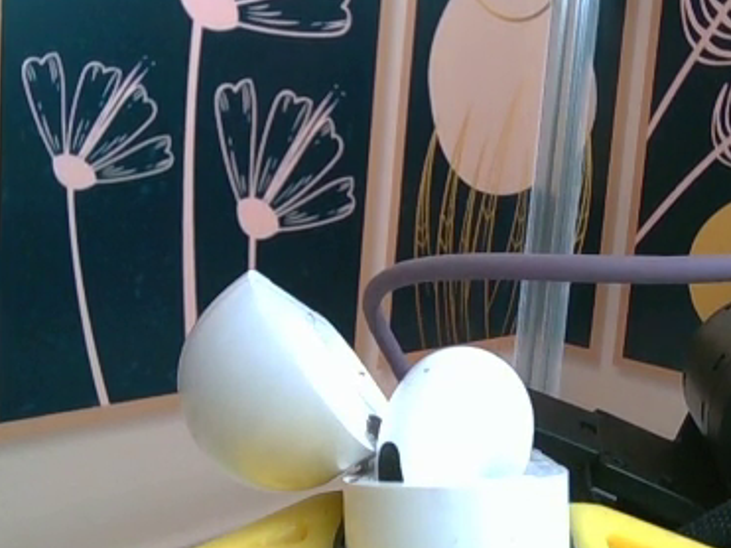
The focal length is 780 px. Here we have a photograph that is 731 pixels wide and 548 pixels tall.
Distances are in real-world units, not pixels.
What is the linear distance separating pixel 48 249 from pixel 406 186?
332 millimetres

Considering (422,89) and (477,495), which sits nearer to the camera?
(477,495)

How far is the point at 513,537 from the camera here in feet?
0.22

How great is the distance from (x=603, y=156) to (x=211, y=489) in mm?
534

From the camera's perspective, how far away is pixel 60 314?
0.55 m

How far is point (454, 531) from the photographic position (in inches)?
2.62

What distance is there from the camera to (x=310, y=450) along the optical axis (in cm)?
8.9

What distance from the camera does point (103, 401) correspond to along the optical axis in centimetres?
57.8

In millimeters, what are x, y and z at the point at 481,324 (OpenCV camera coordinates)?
(130, 56, 859)

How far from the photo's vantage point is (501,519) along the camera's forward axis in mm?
67

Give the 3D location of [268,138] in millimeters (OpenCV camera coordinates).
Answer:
(-76, -108, 635)

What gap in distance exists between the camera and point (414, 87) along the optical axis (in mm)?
733

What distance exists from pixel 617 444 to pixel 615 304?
0.66m

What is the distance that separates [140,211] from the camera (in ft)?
1.88

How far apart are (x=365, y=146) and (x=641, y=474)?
530 millimetres

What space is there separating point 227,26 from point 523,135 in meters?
0.38

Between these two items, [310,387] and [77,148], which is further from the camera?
[77,148]

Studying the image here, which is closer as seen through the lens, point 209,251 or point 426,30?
point 209,251

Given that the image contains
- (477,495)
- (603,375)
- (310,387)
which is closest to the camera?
(477,495)

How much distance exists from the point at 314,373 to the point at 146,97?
510mm

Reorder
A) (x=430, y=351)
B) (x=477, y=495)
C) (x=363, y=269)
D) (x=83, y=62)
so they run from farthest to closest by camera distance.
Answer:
(x=430, y=351) > (x=363, y=269) > (x=83, y=62) > (x=477, y=495)

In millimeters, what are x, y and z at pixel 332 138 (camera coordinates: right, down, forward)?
(-27, -116, 676)

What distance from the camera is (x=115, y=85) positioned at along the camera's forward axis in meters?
0.55
